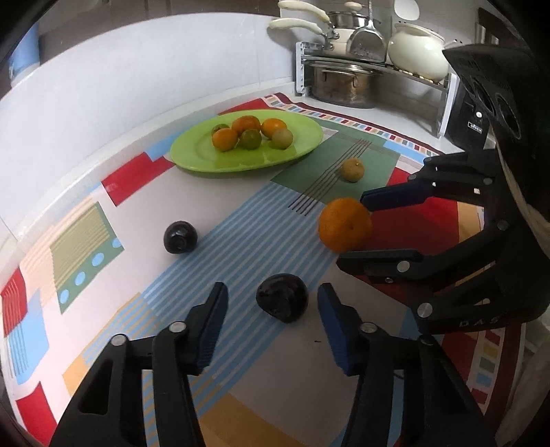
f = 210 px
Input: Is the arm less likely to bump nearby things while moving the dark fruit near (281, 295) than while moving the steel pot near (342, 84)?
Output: Yes
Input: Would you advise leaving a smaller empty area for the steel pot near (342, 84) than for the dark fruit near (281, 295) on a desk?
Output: No
